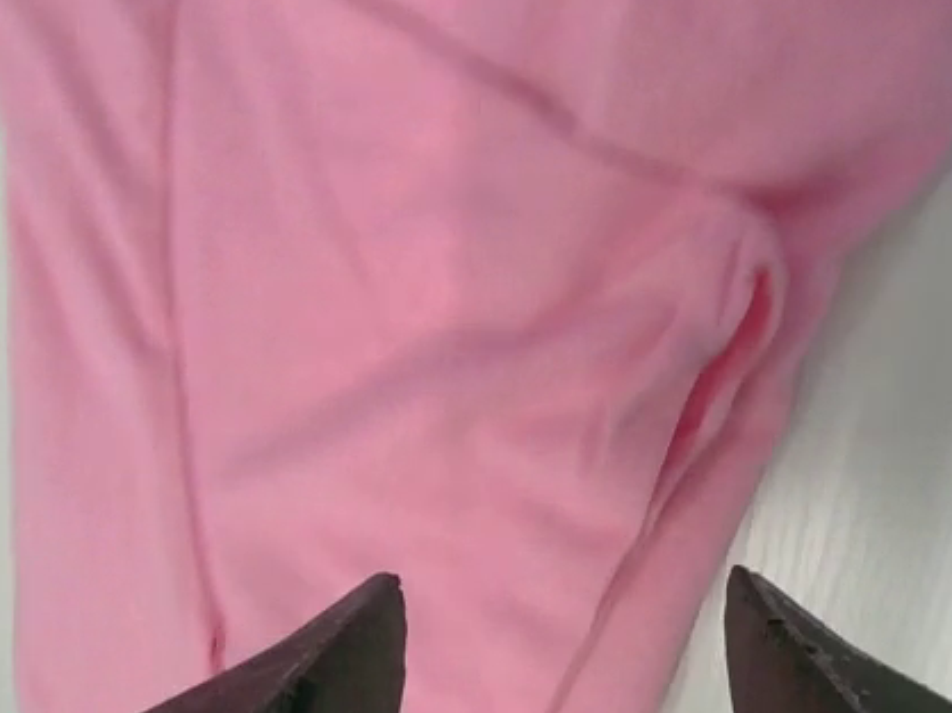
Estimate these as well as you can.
**Question:** Distance from the end of the fingers to the pink cloth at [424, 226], please. Measure in centimeters. Format: JSON
**Answer:** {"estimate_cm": 11.4}

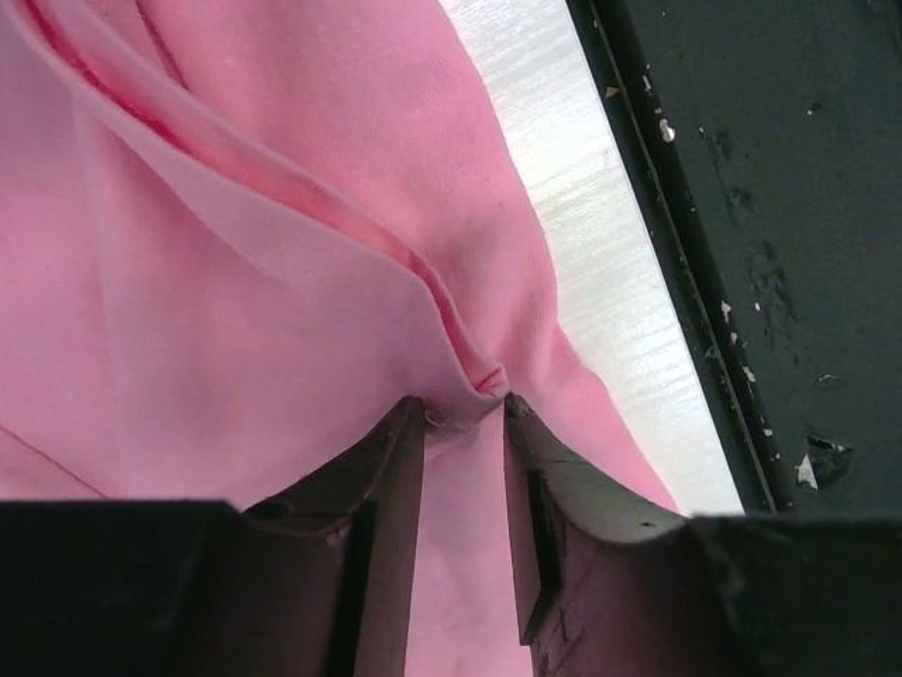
**Question:** Distance from the end of the fingers to the pink cloth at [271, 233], please. Measure in centimeters. Format: JSON
**Answer:** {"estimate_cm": 6.7}

